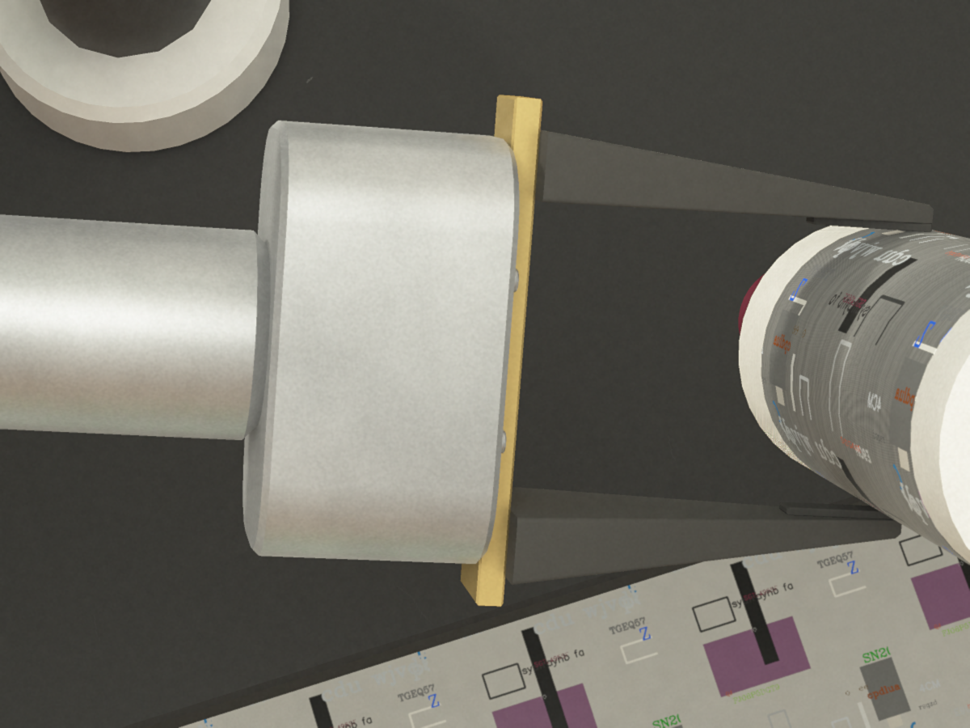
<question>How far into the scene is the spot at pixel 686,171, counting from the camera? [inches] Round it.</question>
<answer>~19in</answer>
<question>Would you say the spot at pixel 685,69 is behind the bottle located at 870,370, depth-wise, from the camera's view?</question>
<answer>yes</answer>
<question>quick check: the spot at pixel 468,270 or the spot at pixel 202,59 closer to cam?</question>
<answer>the spot at pixel 468,270</answer>
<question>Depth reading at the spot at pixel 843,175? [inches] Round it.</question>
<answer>~31in</answer>
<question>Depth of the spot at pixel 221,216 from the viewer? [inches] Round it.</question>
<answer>~31in</answer>
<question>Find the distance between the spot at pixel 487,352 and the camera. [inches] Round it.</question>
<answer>~19in</answer>
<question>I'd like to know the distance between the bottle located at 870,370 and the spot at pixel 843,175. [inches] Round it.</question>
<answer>~14in</answer>
